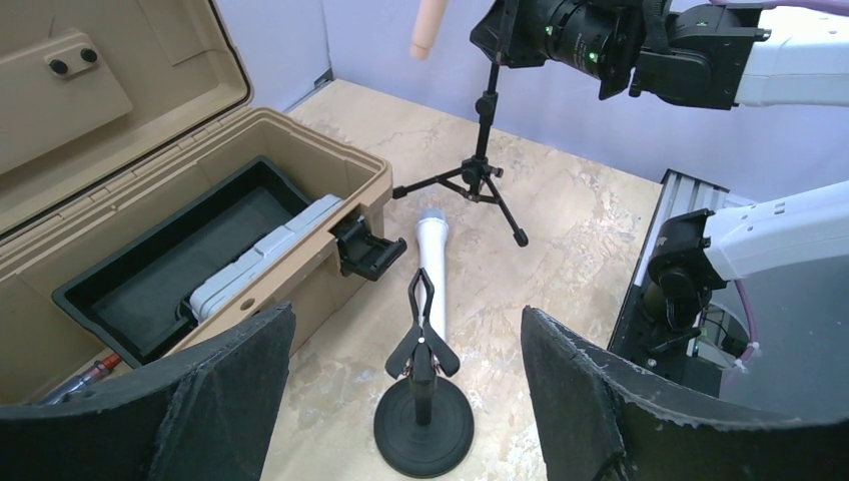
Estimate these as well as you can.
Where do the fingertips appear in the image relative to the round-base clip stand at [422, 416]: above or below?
above
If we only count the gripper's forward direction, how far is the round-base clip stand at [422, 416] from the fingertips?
~3.2 inches
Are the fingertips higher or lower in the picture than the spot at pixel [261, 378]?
higher
